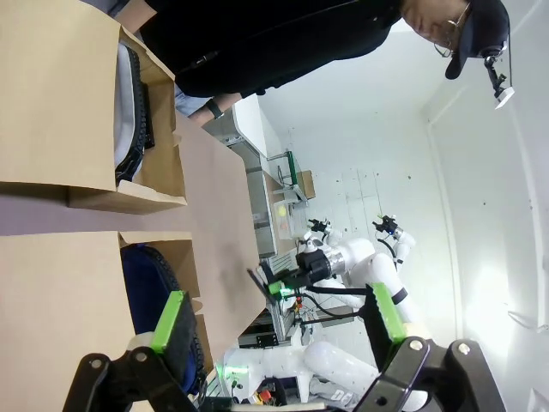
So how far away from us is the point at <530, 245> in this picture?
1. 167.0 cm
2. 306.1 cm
1
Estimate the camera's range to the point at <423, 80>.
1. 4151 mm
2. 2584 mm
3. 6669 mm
2
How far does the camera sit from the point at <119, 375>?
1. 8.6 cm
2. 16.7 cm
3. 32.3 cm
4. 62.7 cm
1
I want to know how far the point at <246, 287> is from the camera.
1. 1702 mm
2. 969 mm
2
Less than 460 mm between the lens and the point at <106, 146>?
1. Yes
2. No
1
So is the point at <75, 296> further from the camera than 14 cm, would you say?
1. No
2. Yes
2
